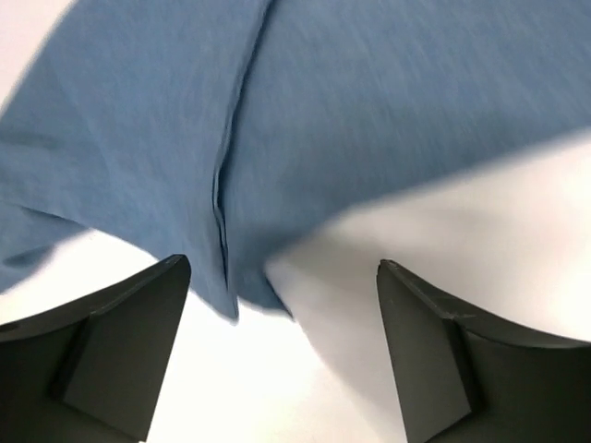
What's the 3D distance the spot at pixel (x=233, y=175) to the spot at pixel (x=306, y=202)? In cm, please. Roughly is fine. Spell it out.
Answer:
four centimetres
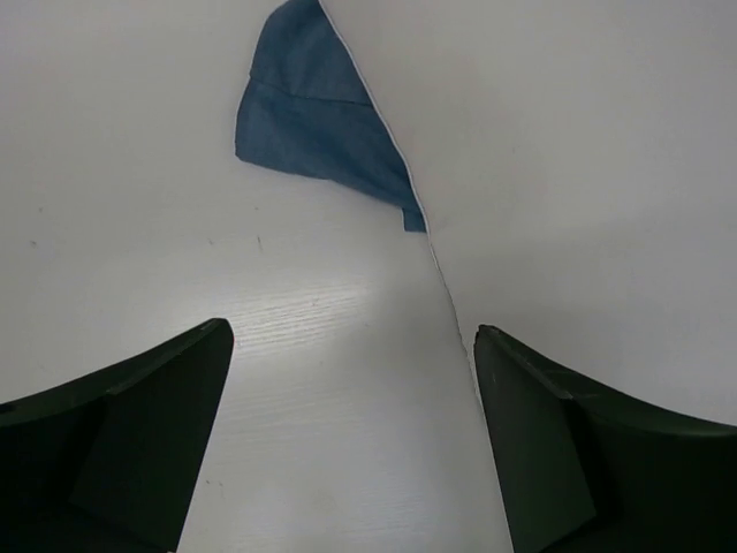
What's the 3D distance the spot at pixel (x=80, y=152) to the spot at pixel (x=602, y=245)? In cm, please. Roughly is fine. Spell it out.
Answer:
forty-nine centimetres
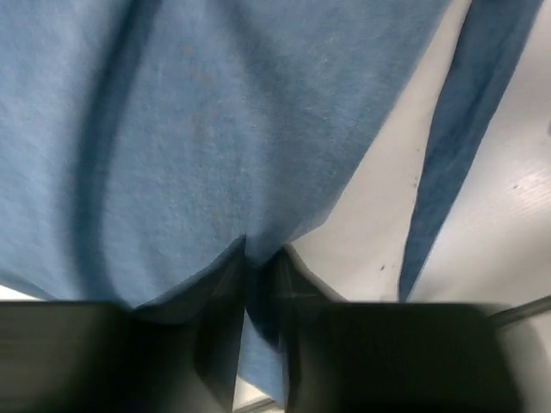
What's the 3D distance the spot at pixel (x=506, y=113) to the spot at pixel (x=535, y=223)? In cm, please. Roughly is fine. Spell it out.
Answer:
nine centimetres
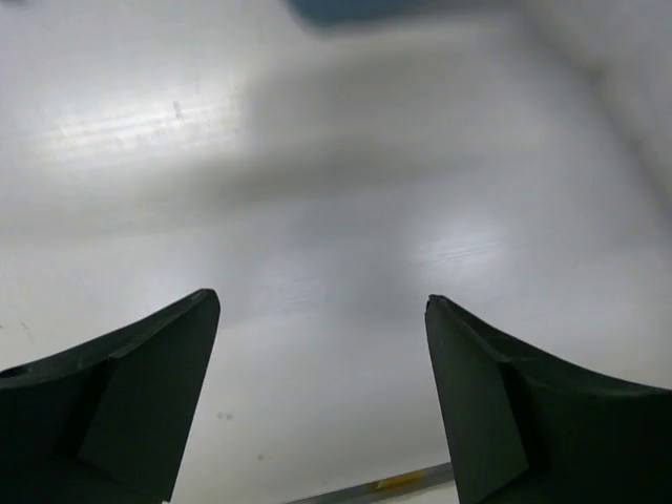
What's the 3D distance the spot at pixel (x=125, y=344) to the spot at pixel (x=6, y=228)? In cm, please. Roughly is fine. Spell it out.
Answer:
seventeen centimetres
